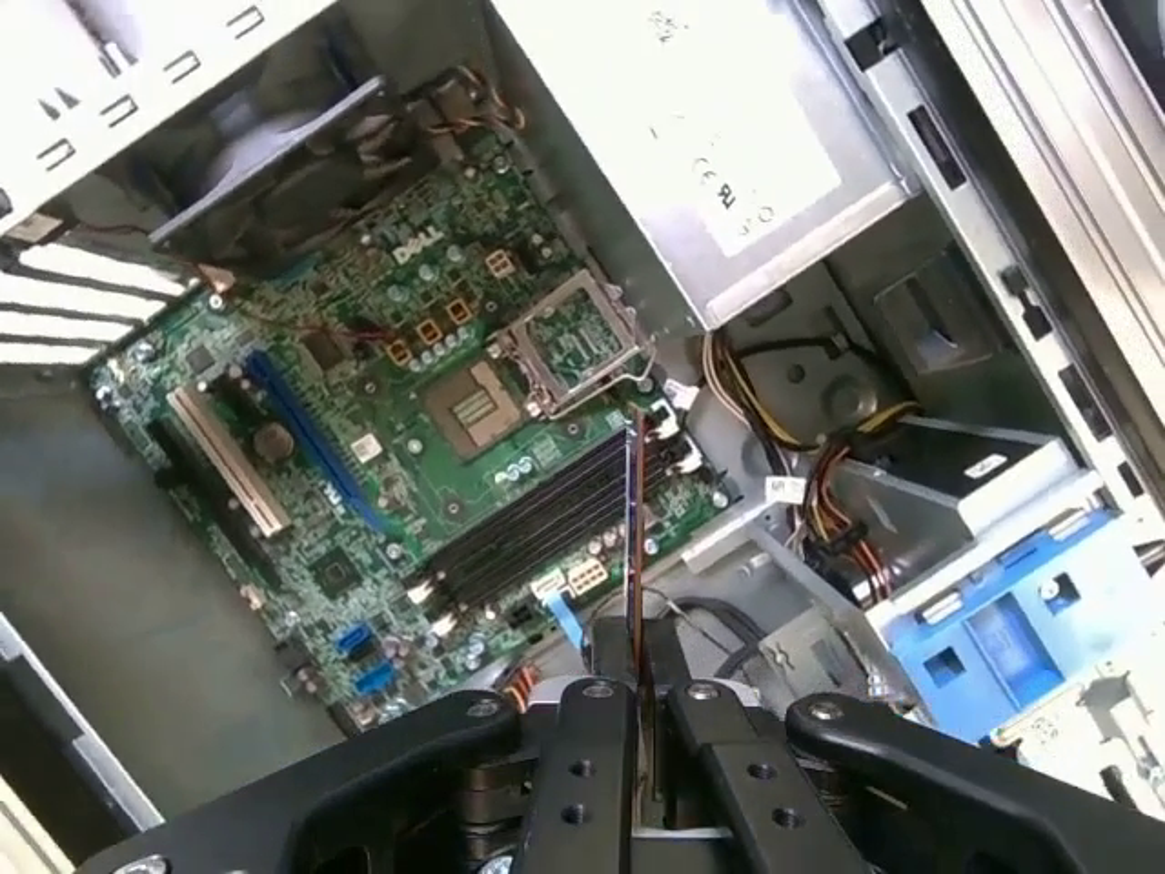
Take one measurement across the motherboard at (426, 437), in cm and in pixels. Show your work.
Actual span ≈ 24.9 cm
Edge pixels: (227, 569), (625, 306)
Span in pixels = √((625 - 227)² + (569 - 306)²) = 477 px
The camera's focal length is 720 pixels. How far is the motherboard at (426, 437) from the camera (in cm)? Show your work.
Depth = focal length × actual span / span in pixels = 720 × 24.9 / 477 = 37.6 cm
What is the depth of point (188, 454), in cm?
36.9
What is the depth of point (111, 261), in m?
0.29
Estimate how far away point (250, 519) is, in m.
0.37
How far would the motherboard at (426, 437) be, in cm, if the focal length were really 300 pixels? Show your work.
Depth = focal length × actual span / span in pixels = 300 × 24.9 / 477 = 15.7 cm
